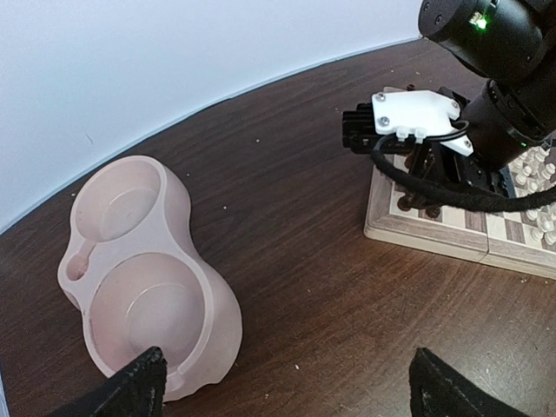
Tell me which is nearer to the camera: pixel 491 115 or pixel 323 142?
pixel 491 115

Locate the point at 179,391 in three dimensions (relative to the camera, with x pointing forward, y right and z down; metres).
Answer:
(0.202, -0.089, 0.145)

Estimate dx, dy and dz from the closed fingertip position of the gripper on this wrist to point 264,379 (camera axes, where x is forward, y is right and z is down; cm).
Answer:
(14.6, -2.1, 9.6)

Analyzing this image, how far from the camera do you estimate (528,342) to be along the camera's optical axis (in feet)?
0.741

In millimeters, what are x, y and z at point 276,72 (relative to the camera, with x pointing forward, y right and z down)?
(539, -19, -289)

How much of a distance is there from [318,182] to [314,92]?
0.693ft

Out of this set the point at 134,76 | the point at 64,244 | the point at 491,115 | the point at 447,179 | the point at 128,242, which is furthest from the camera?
the point at 134,76

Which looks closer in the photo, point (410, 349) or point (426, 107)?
point (426, 107)

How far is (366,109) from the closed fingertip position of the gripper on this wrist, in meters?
0.176

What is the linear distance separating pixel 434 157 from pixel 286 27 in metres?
0.431

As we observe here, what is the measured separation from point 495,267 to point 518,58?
26.0 centimetres

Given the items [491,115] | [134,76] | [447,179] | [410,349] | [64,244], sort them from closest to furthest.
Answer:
[491,115]
[447,179]
[410,349]
[64,244]
[134,76]

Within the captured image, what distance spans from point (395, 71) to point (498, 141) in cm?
44.5

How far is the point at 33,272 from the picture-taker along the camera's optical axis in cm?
30.9

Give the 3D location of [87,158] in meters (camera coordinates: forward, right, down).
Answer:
(0.423, -0.347, -0.101)

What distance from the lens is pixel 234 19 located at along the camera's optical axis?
0.412 m

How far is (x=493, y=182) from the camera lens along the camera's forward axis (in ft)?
0.592

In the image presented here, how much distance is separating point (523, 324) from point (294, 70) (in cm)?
57.6

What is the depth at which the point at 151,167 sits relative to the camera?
333 millimetres

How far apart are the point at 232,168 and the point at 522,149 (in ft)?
1.089

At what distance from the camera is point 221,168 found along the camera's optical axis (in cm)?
38.8

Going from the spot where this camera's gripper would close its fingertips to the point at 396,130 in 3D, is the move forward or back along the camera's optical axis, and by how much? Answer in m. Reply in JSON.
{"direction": "forward", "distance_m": 0.090}

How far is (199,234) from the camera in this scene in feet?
1.084

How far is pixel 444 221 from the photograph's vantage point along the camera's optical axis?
29.2 centimetres

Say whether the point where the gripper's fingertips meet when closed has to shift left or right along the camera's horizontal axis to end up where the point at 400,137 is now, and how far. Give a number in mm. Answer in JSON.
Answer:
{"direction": "right", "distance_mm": 76}

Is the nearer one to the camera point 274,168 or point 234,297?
point 234,297

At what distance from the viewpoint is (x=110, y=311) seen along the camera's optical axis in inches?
9.89
